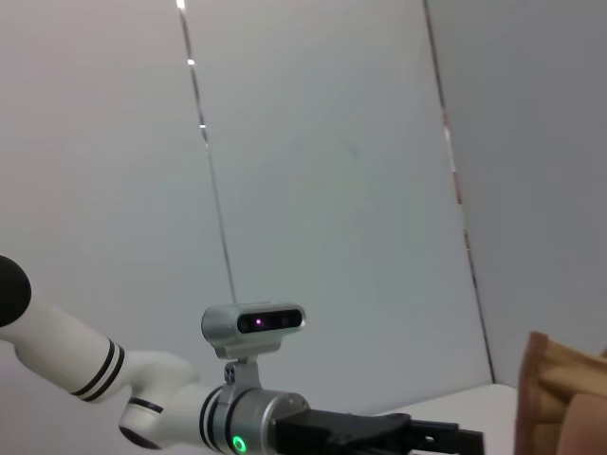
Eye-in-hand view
Question: What's the depth to point (276, 60)? A rough figure will do.
Answer: 885 mm from the camera.

Question: How far off is point (230, 266) from whoever took this picture? A rough figure will do.
Answer: I'd say 850 mm.

Question: How far off is point (402, 282) from whoever took this picture? A rough figure will do.
Answer: Its depth is about 918 mm.

Question: Is the distance from the camera to point (532, 178) greater than the distance to point (323, 148)?
Answer: no

Question: I need the actual distance from point (323, 148) to point (230, 266), not the on-screen one. A rough figure will do.
Answer: About 234 mm apart.

Question: how far is it point (294, 205) to point (224, 176)
A rough figure will do.
Answer: I get 114 mm.

Question: depth from camera for point (294, 205)
A rough figure will do.
Answer: Its depth is about 879 mm.

Question: Estimate the distance from the camera to point (224, 176). A rough figure will do.
Answer: Somewhere near 855 mm.

